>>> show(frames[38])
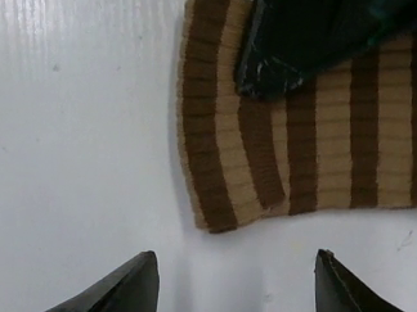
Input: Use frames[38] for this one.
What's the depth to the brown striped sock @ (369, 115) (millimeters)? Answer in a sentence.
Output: Looking through the camera, the brown striped sock @ (369, 115) is about 187 mm away.
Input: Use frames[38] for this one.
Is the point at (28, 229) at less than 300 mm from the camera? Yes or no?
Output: Yes
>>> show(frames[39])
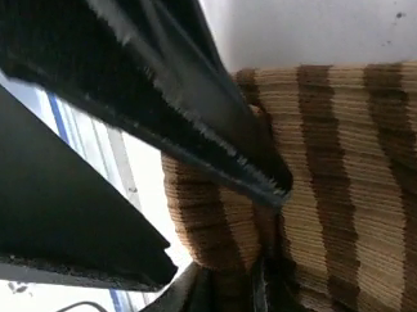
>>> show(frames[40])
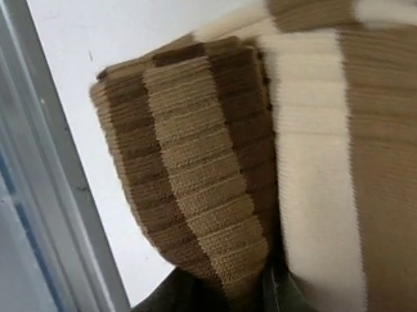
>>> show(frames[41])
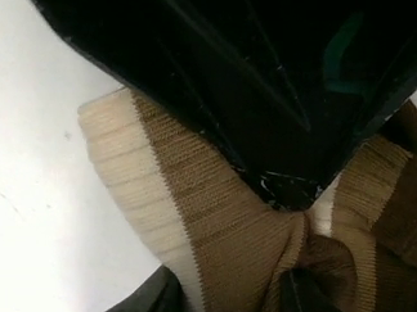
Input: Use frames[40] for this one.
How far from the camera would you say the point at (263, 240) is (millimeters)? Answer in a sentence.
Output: The point at (263, 240) sits 123 mm from the camera.
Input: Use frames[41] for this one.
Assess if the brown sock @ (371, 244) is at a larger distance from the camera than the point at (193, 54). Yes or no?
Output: Yes
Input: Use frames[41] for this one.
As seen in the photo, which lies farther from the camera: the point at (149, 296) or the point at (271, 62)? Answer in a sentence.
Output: When the point at (149, 296) and the point at (271, 62) are compared by camera distance, the farther is the point at (149, 296).
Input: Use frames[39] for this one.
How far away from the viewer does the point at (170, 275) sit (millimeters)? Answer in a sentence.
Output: Along the camera's viewing axis, the point at (170, 275) is 115 mm out.
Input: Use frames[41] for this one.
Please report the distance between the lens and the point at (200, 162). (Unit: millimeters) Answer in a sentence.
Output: The z-distance from the camera to the point at (200, 162) is 114 mm.
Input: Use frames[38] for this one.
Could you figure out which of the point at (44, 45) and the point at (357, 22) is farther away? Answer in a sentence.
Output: Between the point at (44, 45) and the point at (357, 22), the object deeper in the scene is the point at (44, 45).
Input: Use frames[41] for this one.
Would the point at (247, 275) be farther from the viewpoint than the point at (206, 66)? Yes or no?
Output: Yes
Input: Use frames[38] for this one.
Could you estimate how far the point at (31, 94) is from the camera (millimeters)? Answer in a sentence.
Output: The point at (31, 94) sits 184 mm from the camera.
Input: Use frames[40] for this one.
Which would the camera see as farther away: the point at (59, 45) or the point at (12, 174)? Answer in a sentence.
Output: For the point at (59, 45) versus the point at (12, 174), the deeper object is the point at (12, 174).
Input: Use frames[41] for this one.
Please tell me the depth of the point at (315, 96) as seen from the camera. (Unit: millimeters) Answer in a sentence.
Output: From where the picture was taken, the point at (315, 96) is about 89 mm away.
